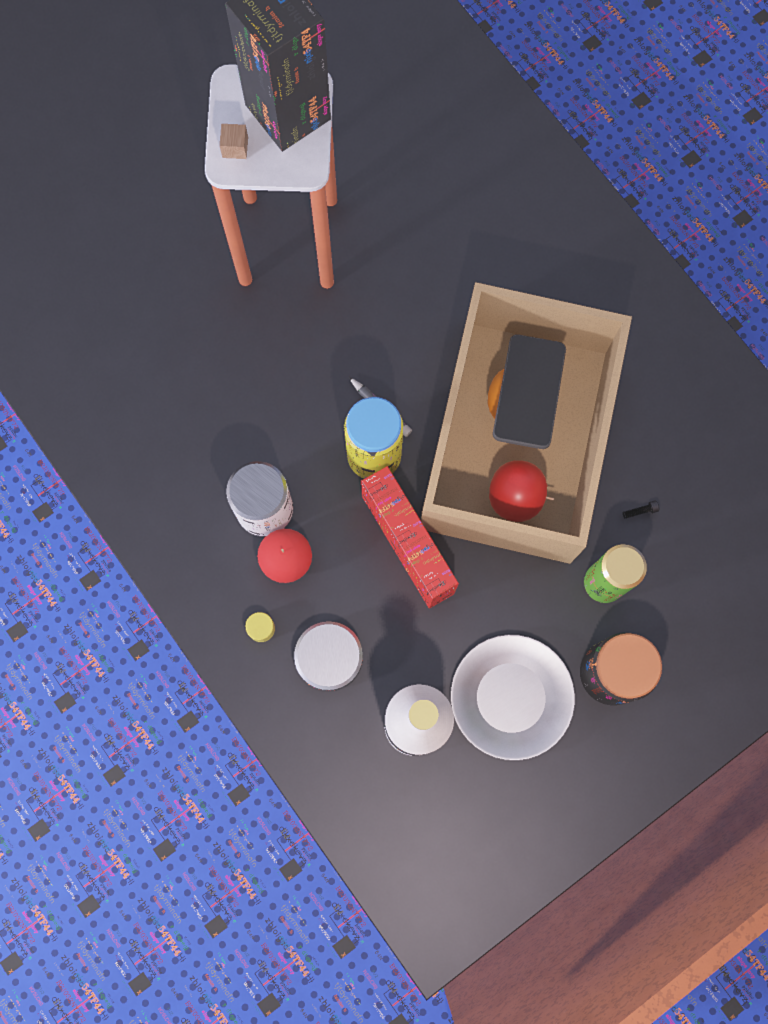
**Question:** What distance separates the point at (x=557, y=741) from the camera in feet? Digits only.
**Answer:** 5

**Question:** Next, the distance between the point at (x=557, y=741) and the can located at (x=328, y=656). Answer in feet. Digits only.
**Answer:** 1

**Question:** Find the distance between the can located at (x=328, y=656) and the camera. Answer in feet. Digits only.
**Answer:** 5

